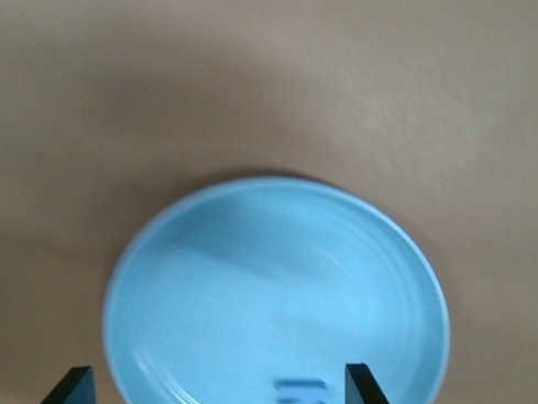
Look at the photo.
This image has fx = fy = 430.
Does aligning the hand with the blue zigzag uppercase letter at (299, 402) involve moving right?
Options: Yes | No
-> Yes
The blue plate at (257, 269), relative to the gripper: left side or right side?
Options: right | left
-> right
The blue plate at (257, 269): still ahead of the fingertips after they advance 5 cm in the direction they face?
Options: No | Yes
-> Yes
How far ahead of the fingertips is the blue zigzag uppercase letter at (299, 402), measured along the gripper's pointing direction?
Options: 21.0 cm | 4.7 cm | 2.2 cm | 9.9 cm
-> 9.9 cm
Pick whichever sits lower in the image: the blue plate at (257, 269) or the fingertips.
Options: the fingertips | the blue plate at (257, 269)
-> the fingertips
